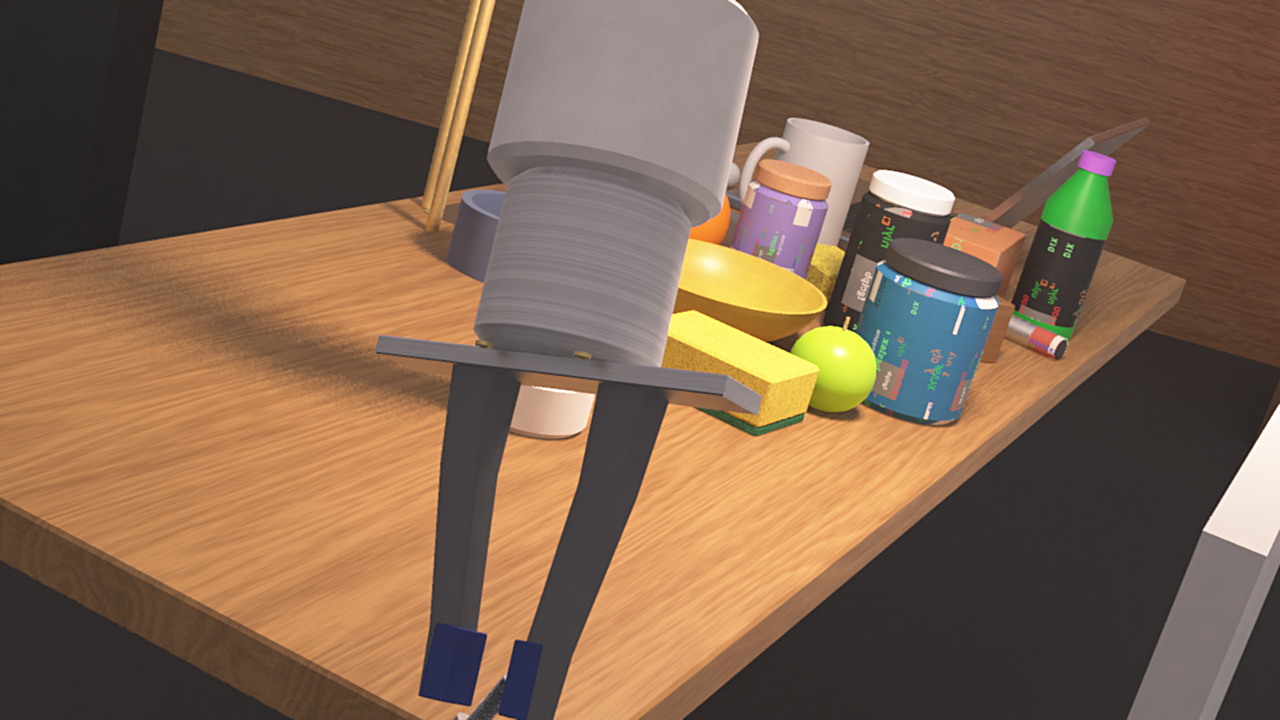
the bottle seen at (1066, 248) z-depth ... 1.56 m.
more distant: the bolt seen at (487, 704) or the jar seen at (783, 215) ... The jar.
d(the bolt seen at (487, 704), the sponge seen at (746, 365)) ... 0.65 m.
farther of the point at (876, 259) and the sponge seen at (746, 365) ... The point at (876, 259).
